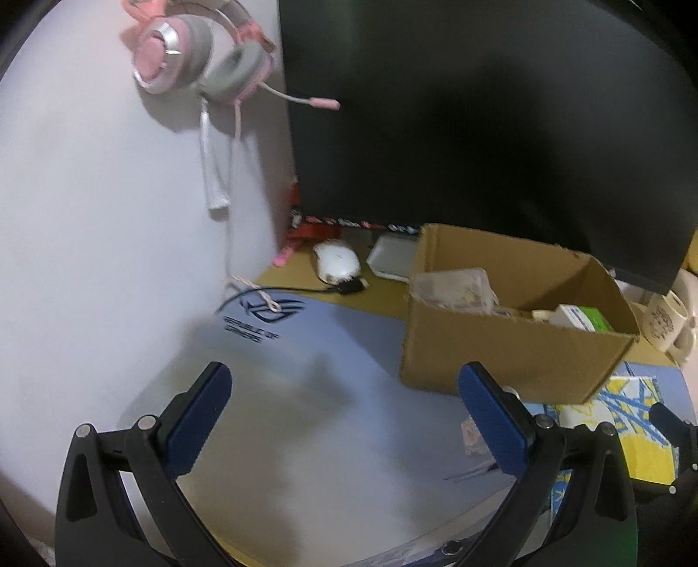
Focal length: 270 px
For a grab at the centre of this view, which way would the grab be too far relative to the cardboard box at x=551, y=365, left or right? left
Would tapping the cardboard box at x=551, y=365 from the right move it closer to the middle of the image? yes
